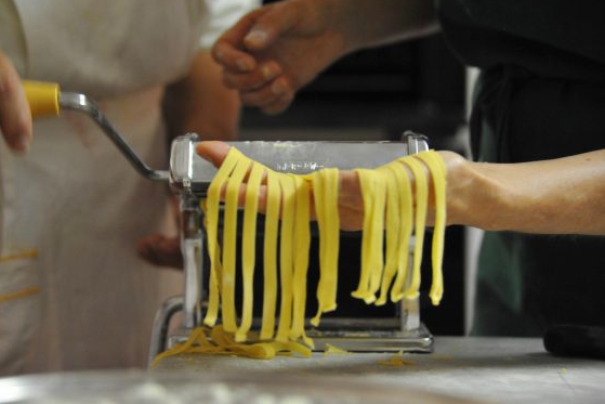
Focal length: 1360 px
what depth is the point at 31,182 at
[millimeters] -> 1242 millimetres
what depth is the machine base @ 355,340 at
[millimeters] -> 1041 millimetres
what depth is the machine crank handle @ 82,104 at
[millimeters] -> 1051 millimetres
